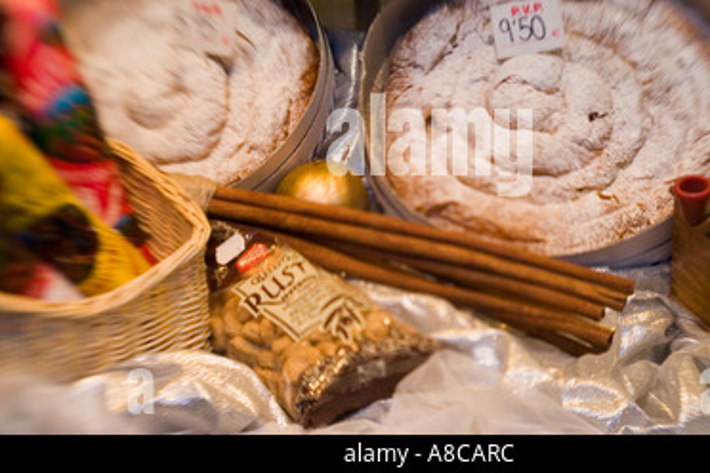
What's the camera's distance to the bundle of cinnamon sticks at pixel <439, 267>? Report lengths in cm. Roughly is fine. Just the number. 88
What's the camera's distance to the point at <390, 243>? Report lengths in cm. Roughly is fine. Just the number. 89
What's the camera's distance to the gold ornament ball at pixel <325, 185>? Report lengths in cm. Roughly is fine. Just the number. 91
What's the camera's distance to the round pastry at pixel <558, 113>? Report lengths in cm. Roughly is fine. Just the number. 87
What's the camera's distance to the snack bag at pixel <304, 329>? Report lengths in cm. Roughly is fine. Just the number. 84
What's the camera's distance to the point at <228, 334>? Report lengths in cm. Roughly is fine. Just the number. 86
